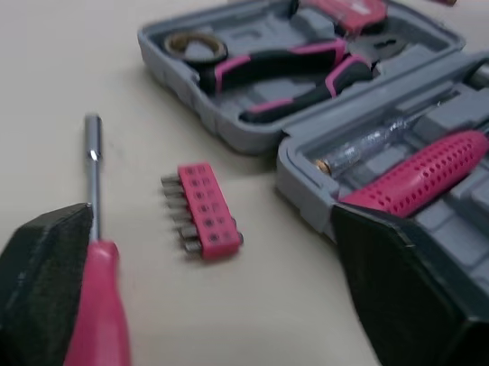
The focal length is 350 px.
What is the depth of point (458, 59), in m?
0.241
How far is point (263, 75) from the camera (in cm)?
23.3
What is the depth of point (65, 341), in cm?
7.3
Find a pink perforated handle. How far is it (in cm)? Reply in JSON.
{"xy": [415, 182], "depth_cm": 17.0}
